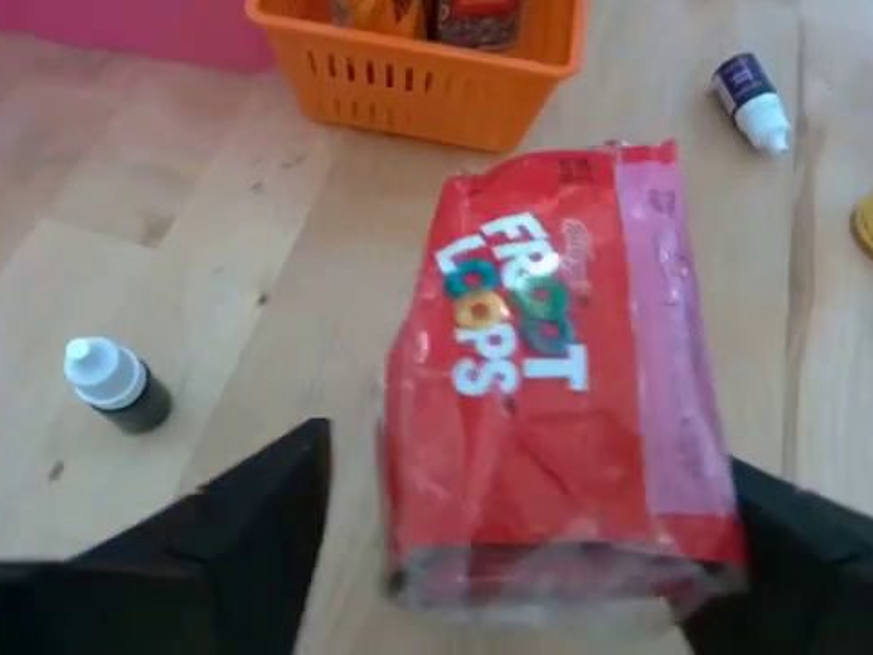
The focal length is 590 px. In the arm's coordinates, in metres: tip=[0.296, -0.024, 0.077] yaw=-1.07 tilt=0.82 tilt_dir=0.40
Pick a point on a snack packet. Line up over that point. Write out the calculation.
Snack packet: pixel (555, 472)
Going straight down, the gripper lands at: (472, 435)
Offset right in the image ≈ 0.003 m
Offset up in the image ≈ -0.016 m
Image right, in the arm's axes = (cos(yaw), sin(yaw)) = (cos(-1.07), sin(-1.07)) = (0.480, -0.877)
Image up, in the arm's axes = (-sin(yaw), cos(yaw)) = (0.877, 0.480)
Move = offset right × image right + offset up × image up = 0.003 × (0.480, -0.877) + (-0.016) × (0.877, 0.480) = (-0.013, -0.010) m
New position = tip + move = (0.296, -0.024) + (-0.013, -0.010) = (0.283, -0.034) m
Length of the move = √((-0.013)² + (-0.010)²) = 0.016 m
Already lined up (within 0.02 m)? 0.016 < 0.02, so yes
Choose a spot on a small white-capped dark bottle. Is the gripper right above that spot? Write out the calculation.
Small white-capped dark bottle: pixel (111, 379)
Going straight down, the gripper lands at: (472, 435)
Offset right in the image ≈ -0.088 m
Offset up in the image ≈ 0.027 m
Image right, in the arm's axes = (cos(yaw), sin(yaw)) = (cos(-1.07), sin(-1.07)) = (0.480, -0.877)
Image up, in the arm's axes = (-sin(yaw), cos(yaw)) = (0.877, 0.480)
Move = offset right × image right + offset up × image up = -0.088 × (0.480, -0.877) + 0.027 × (0.877, 0.480) = (-0.019, 0.090) m
New position = tip + move = (0.296, -0.024) + (-0.019, 0.090) = (0.277, 0.066) m
Length of the move = √((-0.019)² + 0.090²) = 0.092 m
Lined up (within 0.02 m)? 0.092 ≥ 0.02, so no
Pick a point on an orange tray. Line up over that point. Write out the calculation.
Orange tray: pixel (382, 82)
Going straight down, the gripper lands at: (472, 435)
Offset right in the image ≈ -0.018 m
Offset up in the image ≈ 0.142 m
Image right, in the arm's axes = (cos(yaw), sin(yaw)) = (cos(-1.07), sin(-1.07)) = (0.480, -0.877)
Image up, in the arm's axes = (-sin(yaw), cos(yaw)) = (0.877, 0.480)
Move = offset right × image right + offset up × image up = -0.018 × (0.480, -0.877) + 0.142 × (0.877, 0.480) = (0.116, 0.084) m
New position = tip + move = (0.296, -0.024) + (0.116, 0.084) = (0.412, 0.060) m
Length of the move = √(0.116² + 0.084²) = 0.143 m
Already lined up (within 0.02 m)? 0.143 ≥ 0.02, so no
